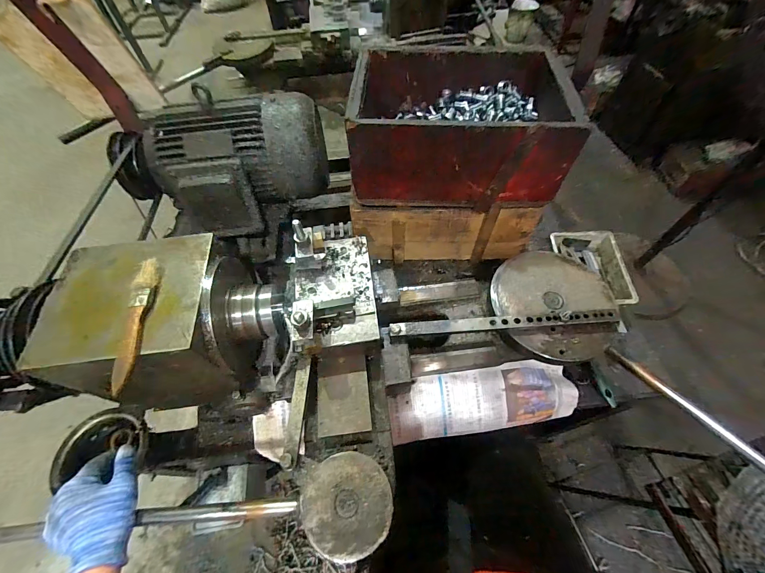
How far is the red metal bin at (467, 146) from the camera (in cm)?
58.0
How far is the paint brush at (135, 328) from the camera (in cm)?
34.2
